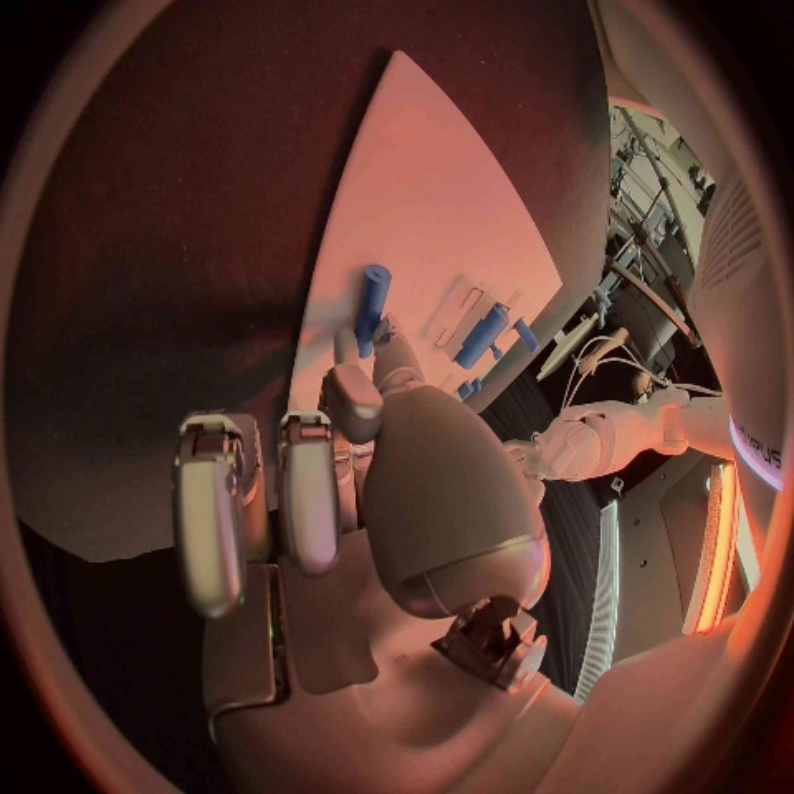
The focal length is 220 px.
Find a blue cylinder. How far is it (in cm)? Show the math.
Position in the image: (483, 334)
Endpoints: (458, 363), (506, 311)
Apparent size = √((506 − 458)² + (363 − 311)²) = 71 px
True size ≈ 6.3 cm
Depth = focal length × true size / apparent size = 220 × 6.3 / 71 = 19.5 cm
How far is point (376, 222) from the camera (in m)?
0.098
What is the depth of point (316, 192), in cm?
7.6
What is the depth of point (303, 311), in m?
0.117
